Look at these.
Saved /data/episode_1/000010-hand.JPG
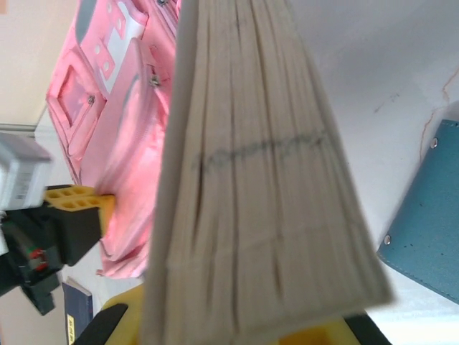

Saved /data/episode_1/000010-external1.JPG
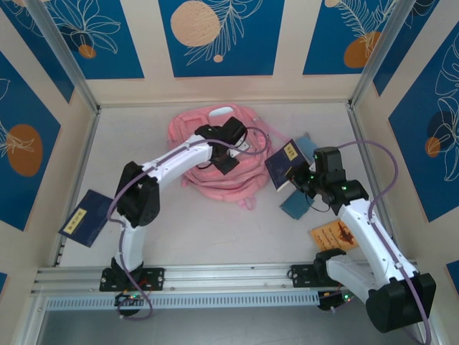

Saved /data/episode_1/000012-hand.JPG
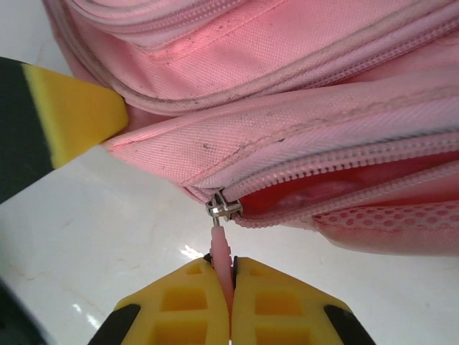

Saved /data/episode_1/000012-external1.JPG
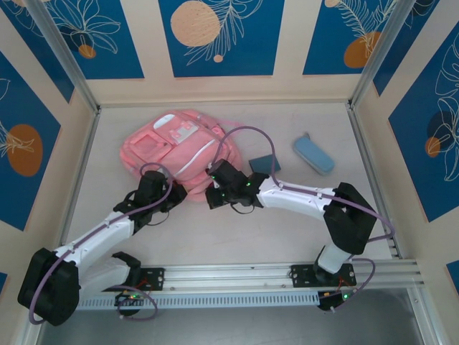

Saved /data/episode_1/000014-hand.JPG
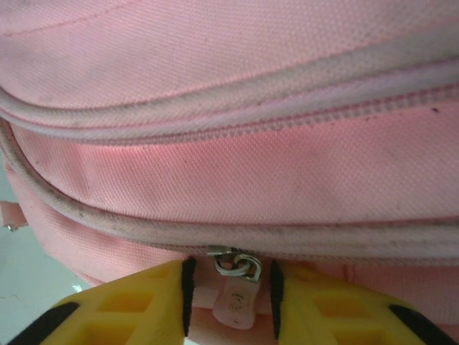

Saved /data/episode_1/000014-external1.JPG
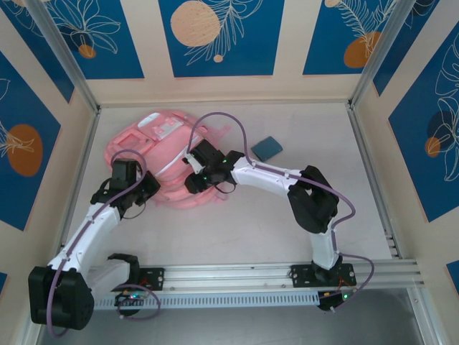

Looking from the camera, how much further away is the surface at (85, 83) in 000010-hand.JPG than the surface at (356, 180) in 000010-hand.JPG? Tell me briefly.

Depth difference is 0.182 meters.

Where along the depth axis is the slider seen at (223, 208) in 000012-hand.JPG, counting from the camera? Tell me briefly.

0.103 meters from the camera.

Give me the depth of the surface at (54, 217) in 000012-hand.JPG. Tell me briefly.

About 0.269 meters from the camera.

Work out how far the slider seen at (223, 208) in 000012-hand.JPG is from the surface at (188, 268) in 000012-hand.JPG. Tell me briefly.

About 0.028 meters apart.

